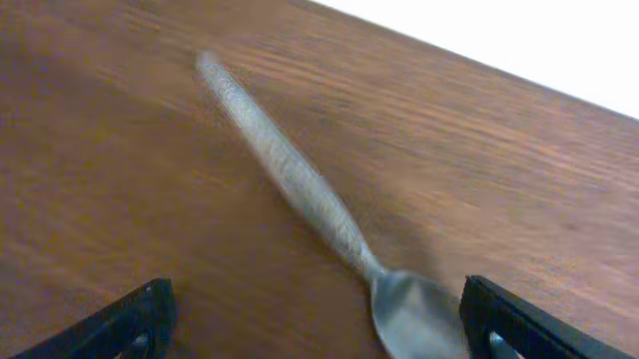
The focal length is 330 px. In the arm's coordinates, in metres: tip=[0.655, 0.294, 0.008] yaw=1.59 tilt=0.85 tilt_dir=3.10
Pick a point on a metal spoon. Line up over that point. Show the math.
Metal spoon: pixel (299, 189)
Going straight down, the gripper lands at: (315, 296)
Error right in the image ≈ -0.006 m
Error up in the image ≈ 0.036 m
Image right, in the arm's axes = (cos(yaw), sin(yaw)) = (cos(1.59), sin(1.59)) = (-0.019, 1.000)
Image up, in the arm's axes = (-sin(yaw), cos(yaw)) = (-1.000, -0.019)
Move = error right × image right + error up × image up = -0.006 × (-0.019, 1.000) + 0.036 × (-1.000, -0.019) = (-0.036, -0.007) m
Target = tip + move = (0.655, 0.294) + (-0.036, -0.007) = (0.619, 0.287) m
Length of the move = √((-0.036)² + (-0.007)²) = 0.037 m
Lined up before moving (within 0.02 m)? 0.037 ≥ 0.02, so no
